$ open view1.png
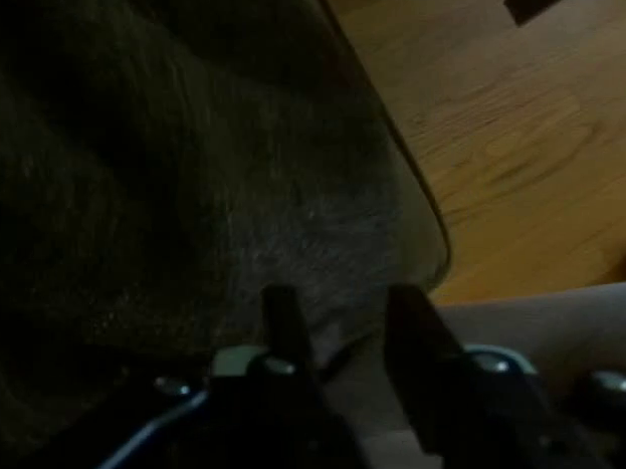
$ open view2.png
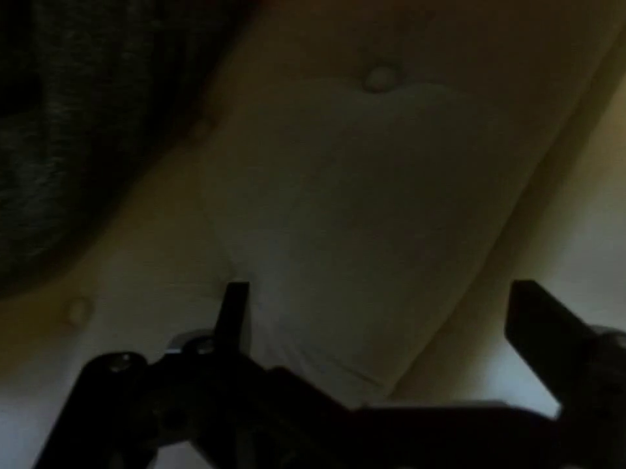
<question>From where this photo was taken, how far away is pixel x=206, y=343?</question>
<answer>11.6 cm or so.</answer>
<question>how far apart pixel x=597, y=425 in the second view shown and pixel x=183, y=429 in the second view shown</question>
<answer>My estimate is 8.6 cm.</answer>
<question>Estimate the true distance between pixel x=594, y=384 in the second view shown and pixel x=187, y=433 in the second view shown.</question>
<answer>approx 8.9 cm</answer>
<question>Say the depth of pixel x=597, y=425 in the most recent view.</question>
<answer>I'd say 8.2 cm.</answer>
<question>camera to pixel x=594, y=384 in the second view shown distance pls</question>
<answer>It's about 9.5 cm away.</answer>
